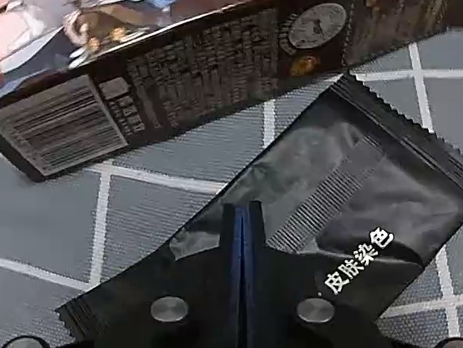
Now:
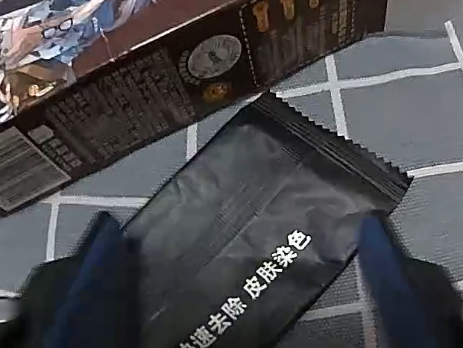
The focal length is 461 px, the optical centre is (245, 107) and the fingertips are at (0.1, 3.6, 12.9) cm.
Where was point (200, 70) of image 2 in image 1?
[299, 38]
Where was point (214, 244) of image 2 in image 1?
[294, 237]
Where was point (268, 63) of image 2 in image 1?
[360, 42]
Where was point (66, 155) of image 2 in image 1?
[132, 117]
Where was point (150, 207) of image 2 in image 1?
[228, 193]
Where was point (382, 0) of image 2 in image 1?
out of view
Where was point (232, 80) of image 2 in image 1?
[323, 55]
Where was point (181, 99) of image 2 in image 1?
[269, 69]
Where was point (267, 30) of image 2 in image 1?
[372, 6]
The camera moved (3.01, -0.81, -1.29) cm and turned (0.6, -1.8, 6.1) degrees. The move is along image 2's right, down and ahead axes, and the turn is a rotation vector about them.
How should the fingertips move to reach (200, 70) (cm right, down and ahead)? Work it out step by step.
Same point in image 1: (299, 38)
Lens distortion: small
Without the rotation = (299, 38) rotated by (-0.6, 1.8, -6.1) degrees = (306, 37)
Parallax in x = 306 - 200 = 106 px
Pixels from centre = 306 - 245 = 61 px
Depth = (focal length × move right - pixels from centre × move ahead) / parallax = (461 × 3.01 - 61 × (-1.29)) / 106 = (1387.61 - (-78.69)) / 106 = 1466.3 / 106 = 13.8 cm
Right of the camera = (x - centre x) × depth / focal length = (200 - 245) × 13.8 / 461 = -1.3 cm
Down from the camera = (y - centre y) × depth / focal length = (70 - 107) × 13.8 / 461 = -1.1 cm
From the fingertips = (right, down, depth) - fingertips = (-1.3, -1.1, 13.8) - (0.1, 3.6, 12.9) = (-1.4, -4.7, 0.9) cm
Would the fingertips close on that exact spot? no
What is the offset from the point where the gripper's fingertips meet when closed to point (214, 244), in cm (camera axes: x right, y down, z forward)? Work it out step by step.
Same point in image 1: (294, 237)
Lens distortion: small
Without the rotation = (294, 237) rotated by (-0.6, 1.8, -6.1) degrees = (323, 236)
Parallax in x = 323 - 214 = 109 px
Pixels from centre = 323 - 245 = 78 px
Depth = (focal length × move right - pixels from centre × move ahead) / parallax = (461 × 3.01 - 78 × (-1.29)) / 109 = (1387.61 - (-100.62)) / 109 = 1488.23 / 109 = 13.7 cm
Right of the camera ≈ -1.0 cm
Down from the camera ≈ 4.2 cm
From the fingertips = (right, down, depth) - fingertips = (-1.0, 4.2, 13.7) - (0.1, 3.6, 12.9) = (-1.1, 0.6, 0.8) cm
Would the fingertips close on that exact spot? maybe
